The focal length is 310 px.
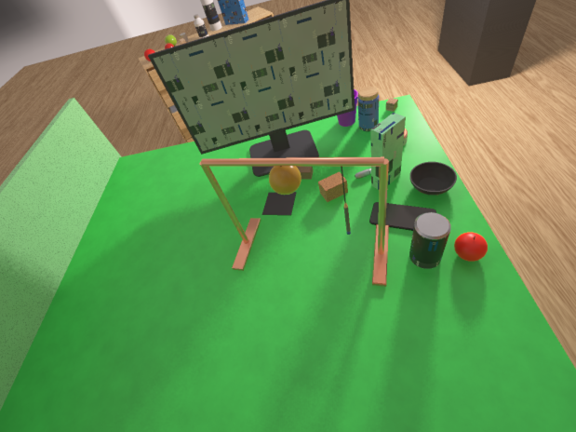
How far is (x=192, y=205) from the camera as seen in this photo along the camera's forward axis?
3.171ft

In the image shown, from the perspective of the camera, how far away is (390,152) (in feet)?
2.498

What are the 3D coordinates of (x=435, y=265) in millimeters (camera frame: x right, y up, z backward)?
(316, -107, -665)

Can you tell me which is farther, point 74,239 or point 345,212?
point 74,239

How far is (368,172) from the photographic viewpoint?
2.873ft

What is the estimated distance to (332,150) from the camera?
3.250 ft

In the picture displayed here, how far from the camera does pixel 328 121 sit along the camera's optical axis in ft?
3.584

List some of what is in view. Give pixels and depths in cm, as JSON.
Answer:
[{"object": "tile", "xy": [279, 204], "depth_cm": 88.8}, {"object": "jar", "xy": [368, 108], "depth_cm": 94.0}, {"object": "box", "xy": [388, 146], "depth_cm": 74.2}, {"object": "can", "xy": [429, 239], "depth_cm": 59.2}]

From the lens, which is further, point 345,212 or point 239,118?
point 239,118

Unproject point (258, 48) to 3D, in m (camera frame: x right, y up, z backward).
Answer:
(-0.075, 0.421, -0.774)

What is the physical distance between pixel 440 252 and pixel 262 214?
462 millimetres

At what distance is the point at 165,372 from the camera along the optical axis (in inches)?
25.77

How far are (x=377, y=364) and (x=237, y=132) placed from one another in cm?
71.9

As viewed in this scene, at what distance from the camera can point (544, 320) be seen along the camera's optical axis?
0.569 m

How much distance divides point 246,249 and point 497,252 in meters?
0.576

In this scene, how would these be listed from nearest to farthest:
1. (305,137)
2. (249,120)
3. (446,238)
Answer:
(446,238)
(249,120)
(305,137)

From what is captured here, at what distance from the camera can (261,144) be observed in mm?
1073

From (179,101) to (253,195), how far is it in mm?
330
